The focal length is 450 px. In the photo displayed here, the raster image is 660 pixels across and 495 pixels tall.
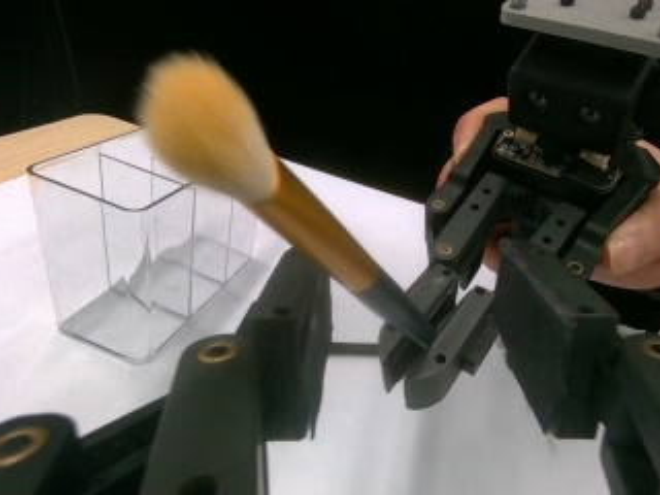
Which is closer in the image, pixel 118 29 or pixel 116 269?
pixel 116 269

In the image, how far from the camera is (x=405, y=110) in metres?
0.832

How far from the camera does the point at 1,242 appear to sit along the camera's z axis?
0.320 metres

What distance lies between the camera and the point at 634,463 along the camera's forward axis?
0.061 meters

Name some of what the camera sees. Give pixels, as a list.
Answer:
- brush (275, 196)

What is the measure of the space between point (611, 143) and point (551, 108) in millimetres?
24

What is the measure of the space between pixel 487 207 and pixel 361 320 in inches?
7.04

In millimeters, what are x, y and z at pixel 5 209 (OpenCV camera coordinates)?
(-237, -28, 350)

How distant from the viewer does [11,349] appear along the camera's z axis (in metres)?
0.253

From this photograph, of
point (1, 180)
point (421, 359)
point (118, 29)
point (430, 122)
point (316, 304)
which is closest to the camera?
point (316, 304)

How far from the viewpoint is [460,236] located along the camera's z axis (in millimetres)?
154

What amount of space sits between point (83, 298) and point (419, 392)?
19.6 cm

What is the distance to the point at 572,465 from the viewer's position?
0.827 ft

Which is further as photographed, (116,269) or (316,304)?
(116,269)

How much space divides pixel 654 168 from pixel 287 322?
158 millimetres

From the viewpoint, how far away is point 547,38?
0.141 metres

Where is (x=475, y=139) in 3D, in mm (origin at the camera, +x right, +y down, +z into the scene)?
(60, -44, 178)

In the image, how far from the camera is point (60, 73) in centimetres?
117.8
